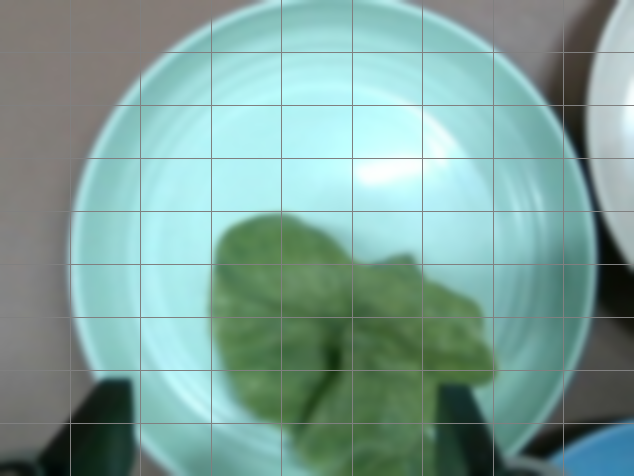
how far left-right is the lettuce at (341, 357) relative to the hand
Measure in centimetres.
1.6 right
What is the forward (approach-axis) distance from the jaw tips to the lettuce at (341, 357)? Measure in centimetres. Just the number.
8.4
